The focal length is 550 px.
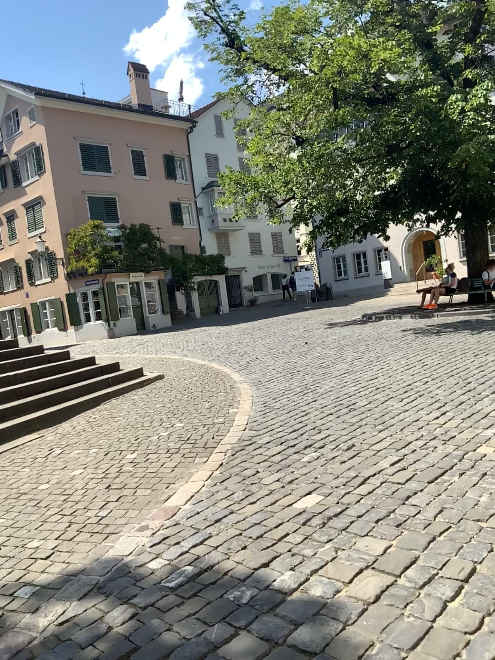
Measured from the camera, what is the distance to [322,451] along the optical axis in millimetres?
4195

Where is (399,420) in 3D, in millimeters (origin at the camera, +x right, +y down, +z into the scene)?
(1295, 790, 4707)

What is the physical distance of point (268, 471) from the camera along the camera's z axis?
394 cm

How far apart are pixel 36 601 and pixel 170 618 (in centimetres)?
76

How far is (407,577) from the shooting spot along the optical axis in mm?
2361

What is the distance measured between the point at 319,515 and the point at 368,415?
2.03 metres

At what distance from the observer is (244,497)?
3.53 m

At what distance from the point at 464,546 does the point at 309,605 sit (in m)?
0.82

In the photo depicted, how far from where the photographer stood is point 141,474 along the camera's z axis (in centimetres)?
422

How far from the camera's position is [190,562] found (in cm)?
278

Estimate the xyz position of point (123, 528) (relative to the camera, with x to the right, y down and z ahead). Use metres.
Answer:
(-0.76, 1.22, 3.33)

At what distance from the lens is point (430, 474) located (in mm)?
3471

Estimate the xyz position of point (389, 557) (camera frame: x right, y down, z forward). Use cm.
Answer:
(65, 106, 256)

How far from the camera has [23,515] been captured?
3604mm

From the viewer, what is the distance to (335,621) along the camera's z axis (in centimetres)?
214

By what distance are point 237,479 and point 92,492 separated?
41.1 inches
